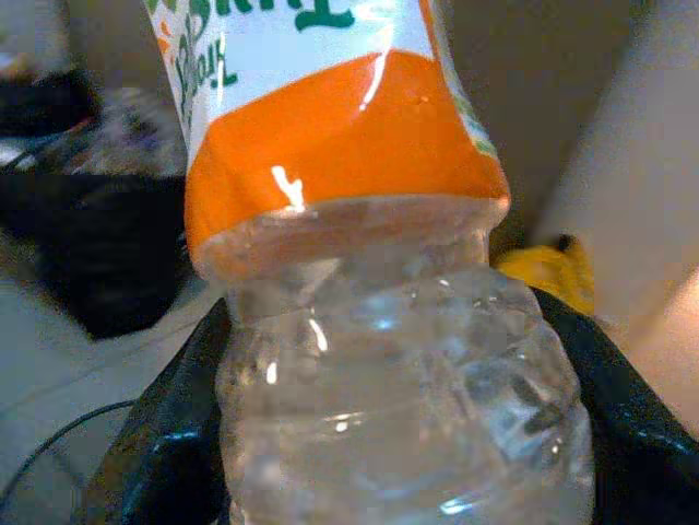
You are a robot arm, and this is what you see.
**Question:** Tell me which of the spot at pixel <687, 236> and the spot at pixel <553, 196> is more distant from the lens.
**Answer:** spot at pixel <553, 196>

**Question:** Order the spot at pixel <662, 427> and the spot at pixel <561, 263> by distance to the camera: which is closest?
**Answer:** spot at pixel <662, 427>

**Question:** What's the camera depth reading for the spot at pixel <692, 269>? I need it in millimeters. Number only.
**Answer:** 808

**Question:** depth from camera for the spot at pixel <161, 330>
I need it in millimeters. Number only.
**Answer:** 914

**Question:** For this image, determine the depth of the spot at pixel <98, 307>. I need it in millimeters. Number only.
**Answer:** 868

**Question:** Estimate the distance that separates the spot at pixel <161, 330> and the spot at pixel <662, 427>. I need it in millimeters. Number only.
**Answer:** 968

